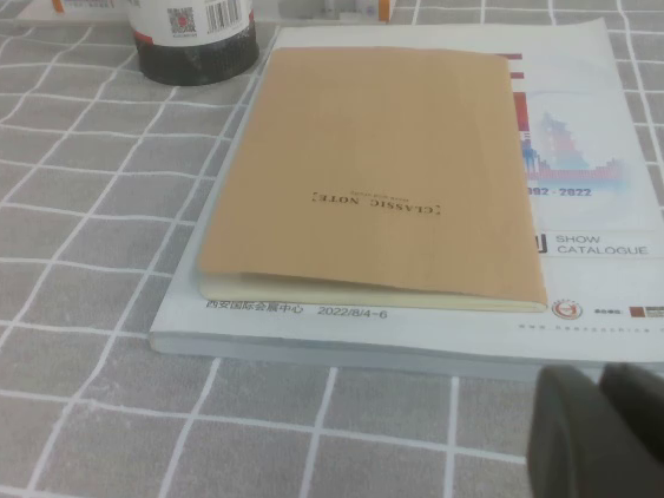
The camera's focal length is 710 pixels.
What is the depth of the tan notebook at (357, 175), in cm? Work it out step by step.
Physical size ≈ 14.2 cm
Edges: (227, 171), (524, 182)
Size in the image = √((524 - 227)² + (182 - 171)²) = 297 px
Depth = focal length × physical size / size in the image = 710 × 14.2 / 297 = 33.9 cm
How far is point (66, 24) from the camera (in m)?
0.562
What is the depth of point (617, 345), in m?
0.272
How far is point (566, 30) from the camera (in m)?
0.467
